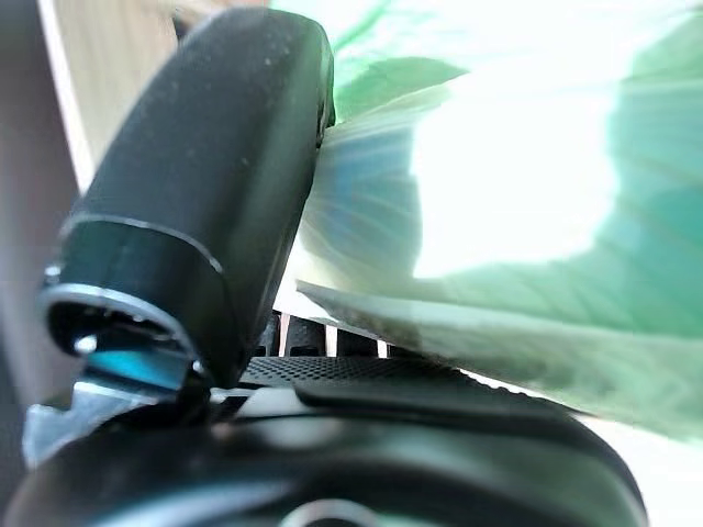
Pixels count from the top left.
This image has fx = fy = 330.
What's the distance from my viewpoint to the spot at (x=173, y=361)? 0.048 metres
